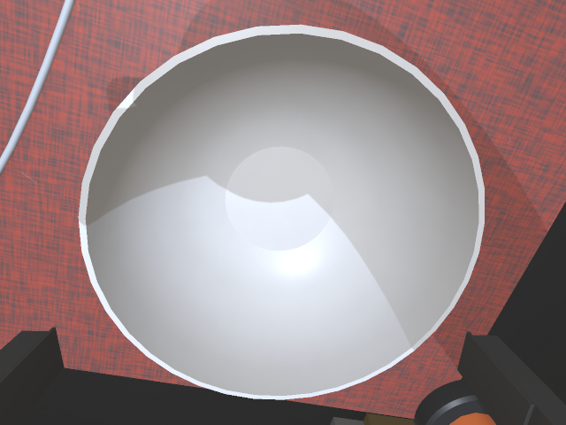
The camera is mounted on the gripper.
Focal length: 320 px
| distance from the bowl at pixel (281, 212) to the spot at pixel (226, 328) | 8.8 cm |
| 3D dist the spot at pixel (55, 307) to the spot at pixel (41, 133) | 13.5 cm |
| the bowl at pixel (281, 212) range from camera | 23.1 cm |
